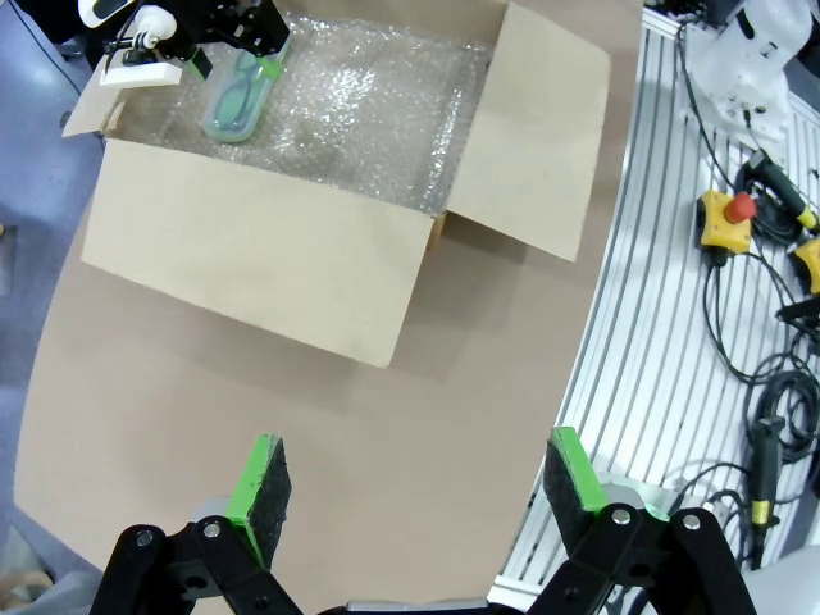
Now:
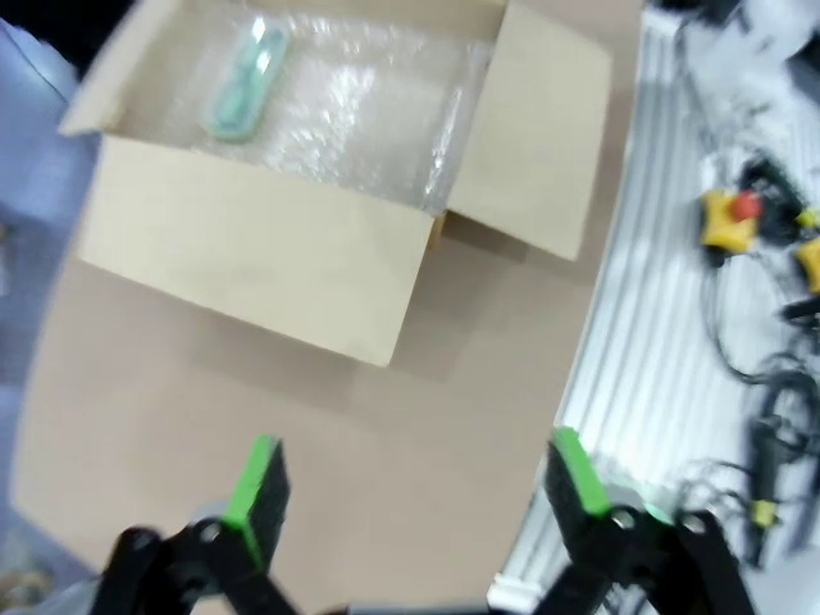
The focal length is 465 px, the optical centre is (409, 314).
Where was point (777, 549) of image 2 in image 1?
[774, 547]
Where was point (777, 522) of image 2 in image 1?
[775, 521]
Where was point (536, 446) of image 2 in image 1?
[538, 450]
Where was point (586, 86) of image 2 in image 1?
[585, 87]
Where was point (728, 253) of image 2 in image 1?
[729, 253]
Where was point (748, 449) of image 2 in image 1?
[747, 449]
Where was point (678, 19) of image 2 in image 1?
[677, 21]
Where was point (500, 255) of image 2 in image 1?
[499, 255]
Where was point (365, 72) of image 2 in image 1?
[366, 73]
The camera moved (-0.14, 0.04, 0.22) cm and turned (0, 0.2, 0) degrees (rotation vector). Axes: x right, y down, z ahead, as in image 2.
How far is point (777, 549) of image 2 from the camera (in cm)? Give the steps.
Same point in image 1: (774, 547)
Lens distortion: too large to triangulate
Depth by eye ≈ 53.3 cm
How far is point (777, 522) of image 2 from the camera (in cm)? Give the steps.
Same point in image 1: (775, 521)
Lens distortion: too large to triangulate
Depth by eye ≈ 50.3 cm
